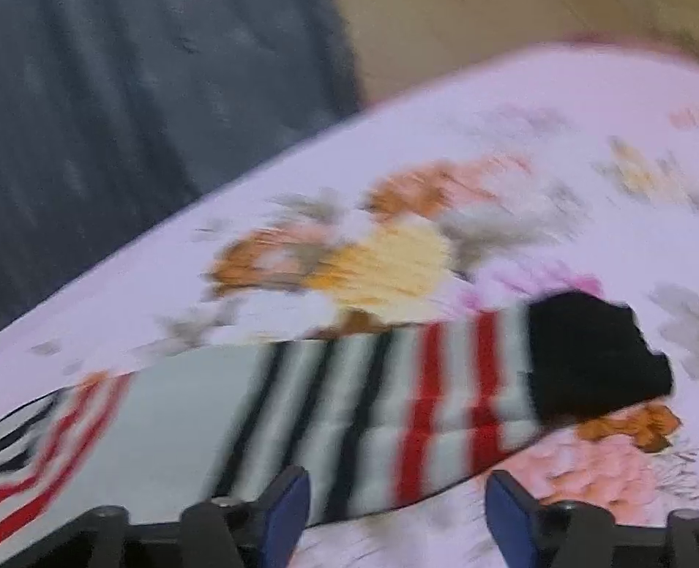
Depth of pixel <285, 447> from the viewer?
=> 28.1 cm.
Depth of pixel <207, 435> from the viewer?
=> 30.8 cm.
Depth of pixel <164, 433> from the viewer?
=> 32.1 cm.
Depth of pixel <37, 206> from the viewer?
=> 143.9 cm.
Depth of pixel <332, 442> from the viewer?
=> 27.3 cm.
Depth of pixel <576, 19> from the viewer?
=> 200.1 cm.
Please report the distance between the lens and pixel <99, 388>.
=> 40.1 cm.
